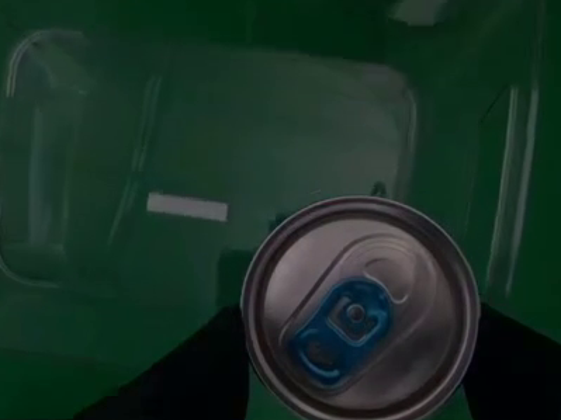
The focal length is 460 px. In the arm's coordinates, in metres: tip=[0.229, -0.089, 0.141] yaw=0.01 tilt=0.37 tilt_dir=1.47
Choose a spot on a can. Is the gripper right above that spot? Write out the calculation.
Can: pixel (362, 299)
Going straight down, the gripper lands at: (343, 327)
Offset right in the image ≈ 0.000 m
Offset up in the image ≈ 0.009 m
Image right, in the arm's axes = (cos(yaw), sin(yaw)) = (cos(0.01), sin(0.01)) = (1.000, 0.010)
Image up, in the arm's axes = (-sin(yaw), cos(yaw)) = (-0.010, 1.000)
Move = offset right × image right + offset up × image up = 0.000 × (1.000, 0.010) + 0.009 × (-0.010, 1.000) = (0.000, 0.009) m
Target = tip + move = (0.229, -0.089) + (0.000, 0.009) = (0.229, -0.080) m
Length of the move = √(0.000² + 0.009²) = 0.009 m
Lined up (within 0.02 m)? 0.009 < 0.02, so yes
